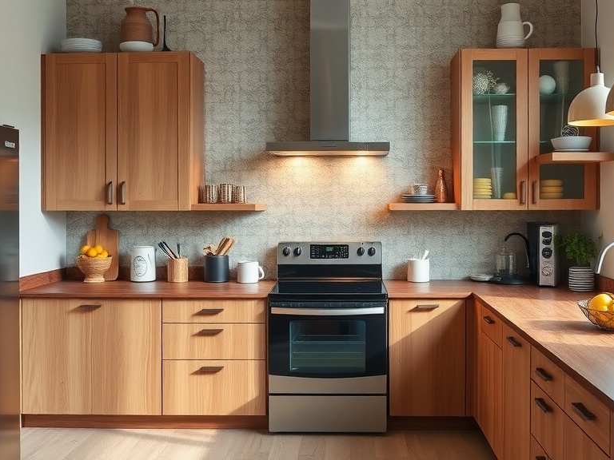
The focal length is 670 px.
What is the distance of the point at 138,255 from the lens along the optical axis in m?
4.06

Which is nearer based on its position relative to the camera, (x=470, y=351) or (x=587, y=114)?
(x=587, y=114)

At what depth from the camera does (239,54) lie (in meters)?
4.19

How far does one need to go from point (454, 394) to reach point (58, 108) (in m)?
2.78

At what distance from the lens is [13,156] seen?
8.75ft

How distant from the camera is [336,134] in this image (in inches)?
155

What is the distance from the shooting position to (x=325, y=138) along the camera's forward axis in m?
3.95

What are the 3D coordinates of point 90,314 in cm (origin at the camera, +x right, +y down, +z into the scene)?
(-116, 45, 364)

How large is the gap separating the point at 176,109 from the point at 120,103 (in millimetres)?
331

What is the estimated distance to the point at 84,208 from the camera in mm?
3960

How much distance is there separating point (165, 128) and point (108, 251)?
2.96 feet

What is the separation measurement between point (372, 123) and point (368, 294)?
1161mm

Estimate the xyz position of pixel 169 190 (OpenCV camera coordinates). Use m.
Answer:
(-0.80, -0.23, 3.90)

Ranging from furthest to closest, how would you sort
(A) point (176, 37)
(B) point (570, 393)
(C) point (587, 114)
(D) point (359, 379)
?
(A) point (176, 37) > (D) point (359, 379) > (C) point (587, 114) > (B) point (570, 393)

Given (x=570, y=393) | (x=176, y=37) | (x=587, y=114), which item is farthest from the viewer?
(x=176, y=37)

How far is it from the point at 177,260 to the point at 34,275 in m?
0.80

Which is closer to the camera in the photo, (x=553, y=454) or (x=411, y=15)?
(x=553, y=454)

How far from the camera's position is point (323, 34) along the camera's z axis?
392 cm

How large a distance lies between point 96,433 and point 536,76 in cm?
314

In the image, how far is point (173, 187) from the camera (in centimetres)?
389

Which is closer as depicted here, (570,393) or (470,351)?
(570,393)

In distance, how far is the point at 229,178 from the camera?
4220 mm

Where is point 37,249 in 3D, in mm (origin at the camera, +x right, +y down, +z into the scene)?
(-1556, 113, 3905)
